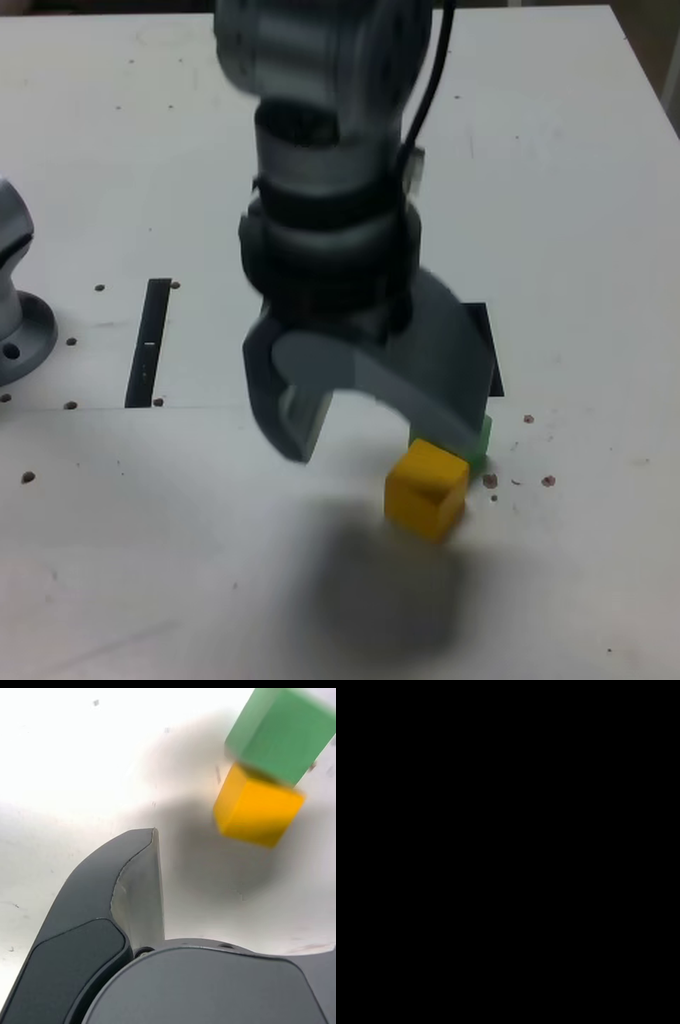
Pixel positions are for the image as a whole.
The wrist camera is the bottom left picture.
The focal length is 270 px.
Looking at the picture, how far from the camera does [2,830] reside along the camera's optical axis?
220 millimetres

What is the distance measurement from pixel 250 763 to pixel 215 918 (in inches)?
6.78

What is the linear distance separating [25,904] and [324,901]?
29.8cm

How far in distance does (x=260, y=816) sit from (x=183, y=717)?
8.2 centimetres

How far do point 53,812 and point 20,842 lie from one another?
0.044 meters

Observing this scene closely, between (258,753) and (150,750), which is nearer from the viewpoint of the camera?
(258,753)

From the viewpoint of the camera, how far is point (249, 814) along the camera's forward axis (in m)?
0.172

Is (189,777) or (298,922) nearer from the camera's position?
(189,777)

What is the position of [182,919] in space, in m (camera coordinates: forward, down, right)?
(0.286, 0.067, 0.015)

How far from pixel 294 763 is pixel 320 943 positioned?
0.773 feet

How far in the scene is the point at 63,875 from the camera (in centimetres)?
24.9

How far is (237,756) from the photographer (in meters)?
0.163

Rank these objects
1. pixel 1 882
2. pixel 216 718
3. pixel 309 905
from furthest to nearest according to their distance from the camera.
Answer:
pixel 309 905
pixel 1 882
pixel 216 718

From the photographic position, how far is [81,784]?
20.1 centimetres

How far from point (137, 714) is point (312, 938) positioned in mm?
287

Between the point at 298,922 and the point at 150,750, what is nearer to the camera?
the point at 150,750

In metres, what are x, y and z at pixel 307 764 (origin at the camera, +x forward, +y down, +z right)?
(0.162, -0.053, 0.081)

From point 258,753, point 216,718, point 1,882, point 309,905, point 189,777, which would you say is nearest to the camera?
point 258,753

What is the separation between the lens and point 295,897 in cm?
27.2

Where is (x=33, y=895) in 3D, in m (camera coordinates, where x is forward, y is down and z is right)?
(0.262, 0.039, -0.133)

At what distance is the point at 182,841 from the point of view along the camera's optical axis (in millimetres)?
232

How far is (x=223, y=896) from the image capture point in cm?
26.8

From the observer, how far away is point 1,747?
183mm
